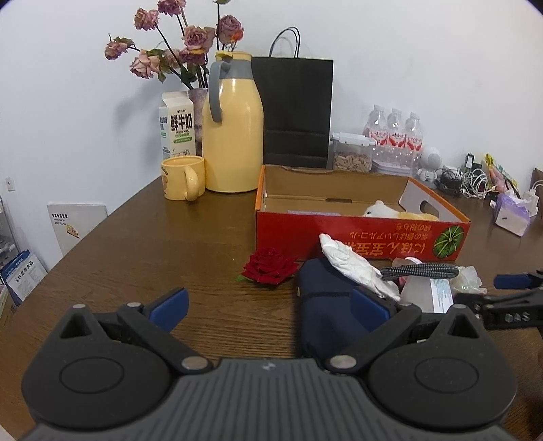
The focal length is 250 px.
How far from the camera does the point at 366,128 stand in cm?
69.2

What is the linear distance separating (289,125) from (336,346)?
0.573m

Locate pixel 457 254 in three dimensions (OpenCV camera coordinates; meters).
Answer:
(0.305, 0.046, 0.329)

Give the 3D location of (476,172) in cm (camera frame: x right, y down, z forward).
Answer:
(72.9, -18.9, 65.8)

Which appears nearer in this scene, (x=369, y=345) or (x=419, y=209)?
(x=369, y=345)

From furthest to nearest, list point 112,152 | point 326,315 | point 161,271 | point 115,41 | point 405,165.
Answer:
point 112,152 → point 405,165 → point 115,41 → point 161,271 → point 326,315

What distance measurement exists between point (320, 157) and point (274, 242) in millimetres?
407

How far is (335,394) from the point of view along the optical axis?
1.88 inches

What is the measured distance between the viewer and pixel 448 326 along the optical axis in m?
0.069

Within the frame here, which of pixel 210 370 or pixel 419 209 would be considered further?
pixel 419 209

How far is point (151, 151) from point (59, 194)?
1.876 feet

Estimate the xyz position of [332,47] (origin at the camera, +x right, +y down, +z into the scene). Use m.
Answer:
(0.184, -0.532, 0.600)

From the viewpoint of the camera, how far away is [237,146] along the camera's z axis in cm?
51.2

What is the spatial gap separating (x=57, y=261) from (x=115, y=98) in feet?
3.193

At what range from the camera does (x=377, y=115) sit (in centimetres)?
66.4

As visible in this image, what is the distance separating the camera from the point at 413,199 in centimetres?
47.5

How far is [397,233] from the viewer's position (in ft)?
1.012

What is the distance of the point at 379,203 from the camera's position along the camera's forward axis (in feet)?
1.327

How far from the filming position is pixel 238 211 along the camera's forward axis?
18.41 inches

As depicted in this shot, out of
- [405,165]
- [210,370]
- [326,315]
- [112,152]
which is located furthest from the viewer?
[112,152]

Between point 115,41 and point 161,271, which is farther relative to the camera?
point 115,41

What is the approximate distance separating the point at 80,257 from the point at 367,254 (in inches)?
16.84

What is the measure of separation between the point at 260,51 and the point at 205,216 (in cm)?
53.3
